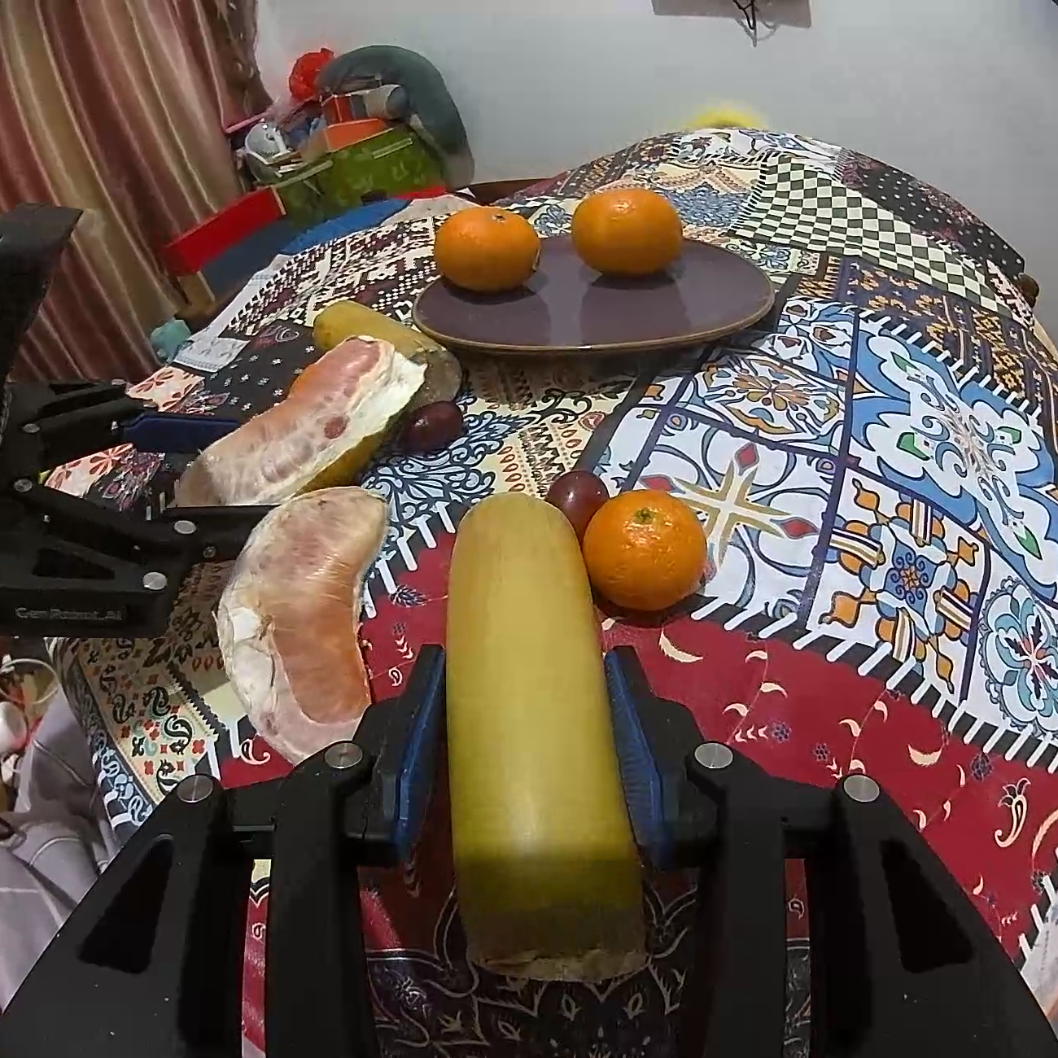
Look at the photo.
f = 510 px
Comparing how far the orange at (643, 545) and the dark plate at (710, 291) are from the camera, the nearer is the orange.
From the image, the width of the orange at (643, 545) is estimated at 32 millimeters.
